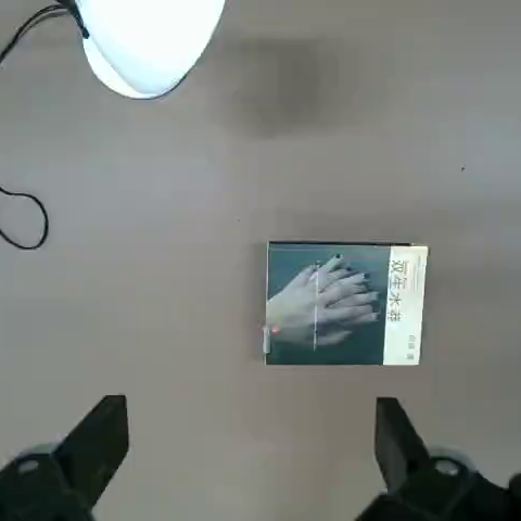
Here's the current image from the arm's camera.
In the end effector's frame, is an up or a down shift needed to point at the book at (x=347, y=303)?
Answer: down
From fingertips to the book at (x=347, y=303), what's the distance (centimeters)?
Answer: 41.6
